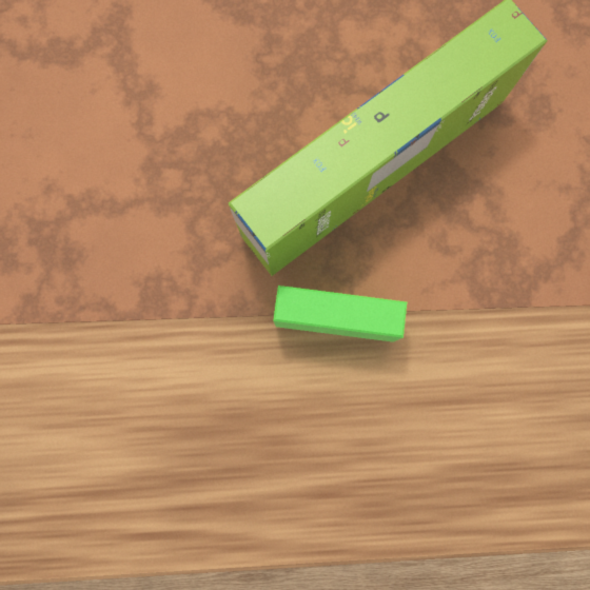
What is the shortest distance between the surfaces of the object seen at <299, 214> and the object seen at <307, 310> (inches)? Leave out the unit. 0.4
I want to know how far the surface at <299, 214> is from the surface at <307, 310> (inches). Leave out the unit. 1.6
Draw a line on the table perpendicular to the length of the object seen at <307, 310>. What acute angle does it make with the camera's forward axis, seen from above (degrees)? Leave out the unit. 7
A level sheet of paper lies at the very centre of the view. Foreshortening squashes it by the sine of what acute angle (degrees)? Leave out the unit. 82
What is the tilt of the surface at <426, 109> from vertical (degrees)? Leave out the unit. 90
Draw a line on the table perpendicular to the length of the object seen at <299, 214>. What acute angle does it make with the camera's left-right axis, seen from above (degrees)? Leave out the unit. 55
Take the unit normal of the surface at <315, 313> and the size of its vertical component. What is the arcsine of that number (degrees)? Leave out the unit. 90
